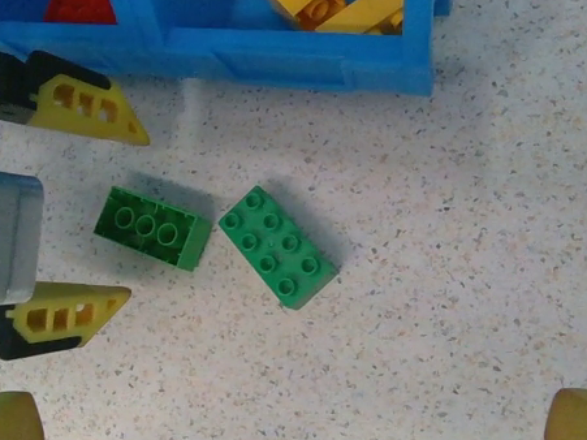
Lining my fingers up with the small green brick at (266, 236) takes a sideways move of 1.2 cm to the left.
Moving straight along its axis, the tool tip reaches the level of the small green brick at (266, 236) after 17.6 cm.
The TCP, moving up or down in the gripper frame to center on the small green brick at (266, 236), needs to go 5.3 cm down.
